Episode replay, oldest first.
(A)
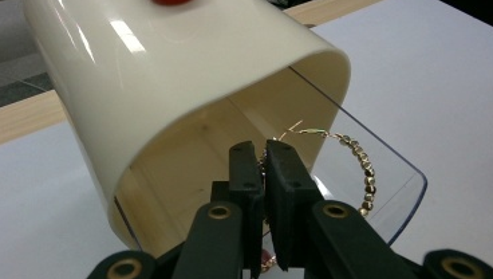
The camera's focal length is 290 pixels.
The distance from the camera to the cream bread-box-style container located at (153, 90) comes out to 3.8 inches.
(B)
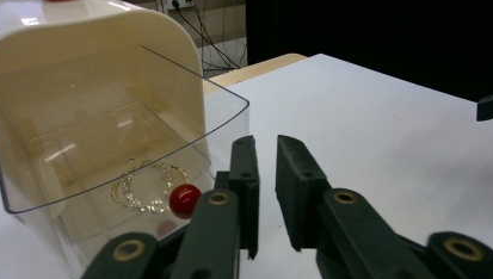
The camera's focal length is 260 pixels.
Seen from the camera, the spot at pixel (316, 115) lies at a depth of 17.9 inches.
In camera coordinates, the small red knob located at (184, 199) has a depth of 4.6 inches.
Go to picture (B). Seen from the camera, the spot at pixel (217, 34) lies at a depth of 70.9 inches.
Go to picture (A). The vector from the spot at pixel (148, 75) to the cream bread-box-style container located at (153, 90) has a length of 0.3 inches.
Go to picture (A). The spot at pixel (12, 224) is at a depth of 10.8 inches.
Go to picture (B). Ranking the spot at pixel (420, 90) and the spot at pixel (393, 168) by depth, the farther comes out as the spot at pixel (420, 90).
